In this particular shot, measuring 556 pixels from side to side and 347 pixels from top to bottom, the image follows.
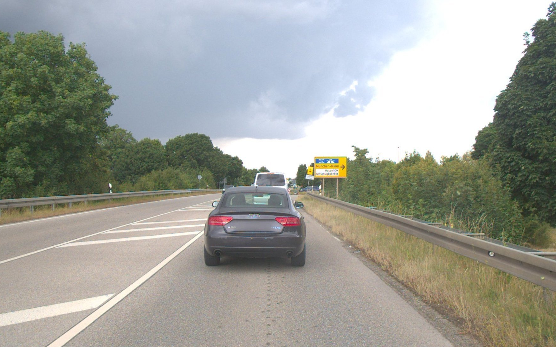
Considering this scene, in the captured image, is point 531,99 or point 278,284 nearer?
point 278,284

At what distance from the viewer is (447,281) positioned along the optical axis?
21.8 ft

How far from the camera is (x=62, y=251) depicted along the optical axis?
10818 mm

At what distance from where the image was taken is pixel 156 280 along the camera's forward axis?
25.8 feet

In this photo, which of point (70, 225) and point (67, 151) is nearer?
point (70, 225)

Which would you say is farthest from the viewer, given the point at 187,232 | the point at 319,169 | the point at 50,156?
the point at 319,169

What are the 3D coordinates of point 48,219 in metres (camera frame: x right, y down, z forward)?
(-8.71, 1.68, 19.36)

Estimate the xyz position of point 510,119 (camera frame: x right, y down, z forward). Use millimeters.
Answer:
(7333, -1619, 16157)

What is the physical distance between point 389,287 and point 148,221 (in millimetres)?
13132

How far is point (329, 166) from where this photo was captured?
123ft

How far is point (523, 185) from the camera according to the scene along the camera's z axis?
628 inches

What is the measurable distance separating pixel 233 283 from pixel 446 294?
9.97ft

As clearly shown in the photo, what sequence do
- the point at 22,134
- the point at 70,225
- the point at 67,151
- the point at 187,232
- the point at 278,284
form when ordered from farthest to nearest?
the point at 67,151 → the point at 22,134 → the point at 70,225 → the point at 187,232 → the point at 278,284

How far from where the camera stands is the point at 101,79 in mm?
29706

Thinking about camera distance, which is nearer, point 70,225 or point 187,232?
point 187,232

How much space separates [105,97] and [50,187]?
6.11 meters

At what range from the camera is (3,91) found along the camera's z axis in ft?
86.3

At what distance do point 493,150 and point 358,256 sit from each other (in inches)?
353

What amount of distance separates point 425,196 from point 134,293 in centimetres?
1210

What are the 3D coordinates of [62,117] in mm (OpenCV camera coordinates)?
(-11362, -2799, 26977)

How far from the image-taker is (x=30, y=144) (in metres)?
26.9

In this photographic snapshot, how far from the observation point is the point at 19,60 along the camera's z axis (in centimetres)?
2612

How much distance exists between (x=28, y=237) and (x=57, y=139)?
16.4 m
